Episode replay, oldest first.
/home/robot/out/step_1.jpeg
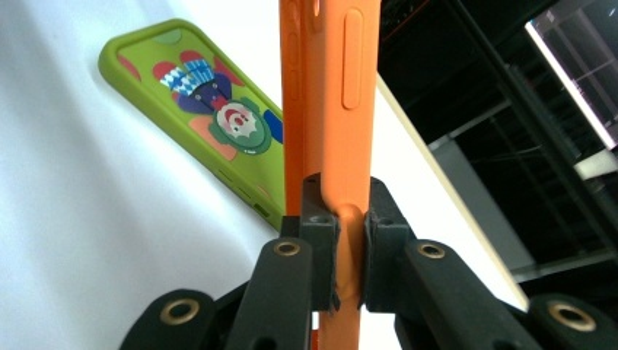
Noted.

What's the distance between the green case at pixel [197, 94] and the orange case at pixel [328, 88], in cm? 13.7 cm.
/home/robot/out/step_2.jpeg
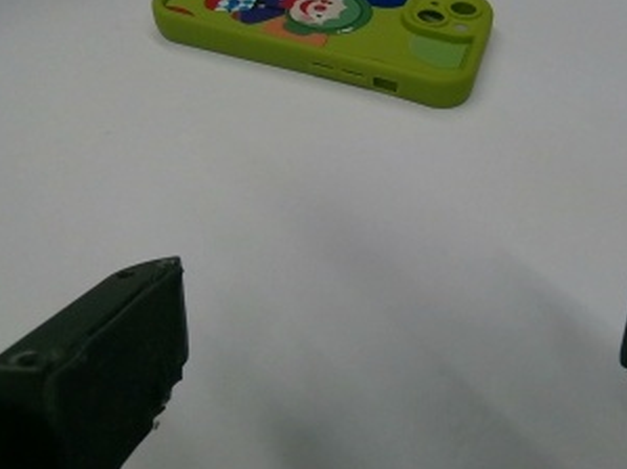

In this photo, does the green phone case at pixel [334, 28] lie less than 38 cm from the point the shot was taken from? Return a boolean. True
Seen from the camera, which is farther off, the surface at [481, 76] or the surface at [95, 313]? The surface at [481, 76].
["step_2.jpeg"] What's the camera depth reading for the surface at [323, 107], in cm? 19.2 cm.
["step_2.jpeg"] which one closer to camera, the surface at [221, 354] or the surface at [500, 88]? The surface at [221, 354].
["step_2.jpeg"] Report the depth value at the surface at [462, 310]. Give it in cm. 13.5 cm.
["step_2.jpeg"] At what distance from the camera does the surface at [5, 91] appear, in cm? 20.8 cm.
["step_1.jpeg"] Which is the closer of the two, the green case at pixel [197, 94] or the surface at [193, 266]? The surface at [193, 266].
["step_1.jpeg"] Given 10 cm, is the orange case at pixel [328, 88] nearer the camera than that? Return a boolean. True
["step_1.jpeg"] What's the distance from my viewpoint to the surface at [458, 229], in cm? 36.9 cm.
